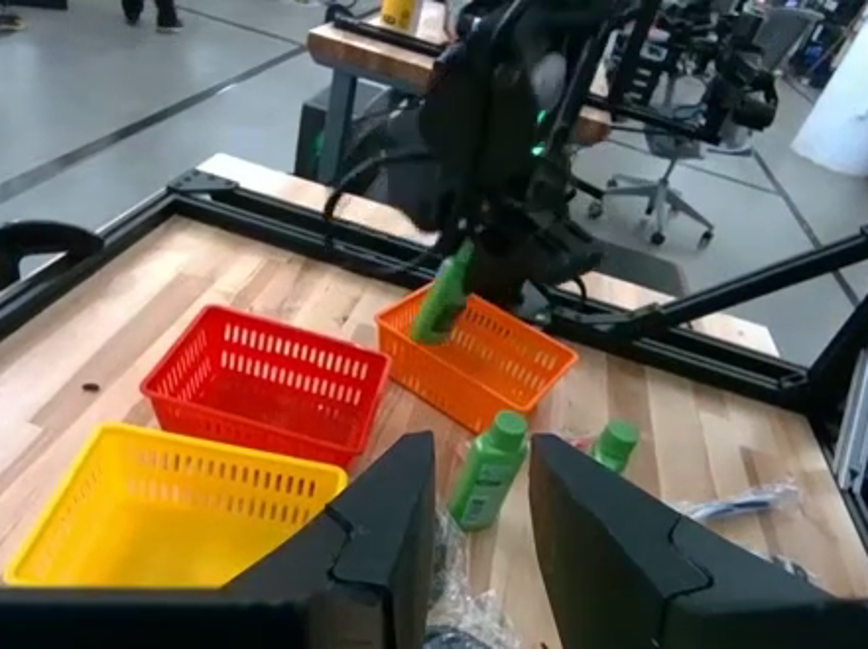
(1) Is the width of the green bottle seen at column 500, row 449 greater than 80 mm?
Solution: no
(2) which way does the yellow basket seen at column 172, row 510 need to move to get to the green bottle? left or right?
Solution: right
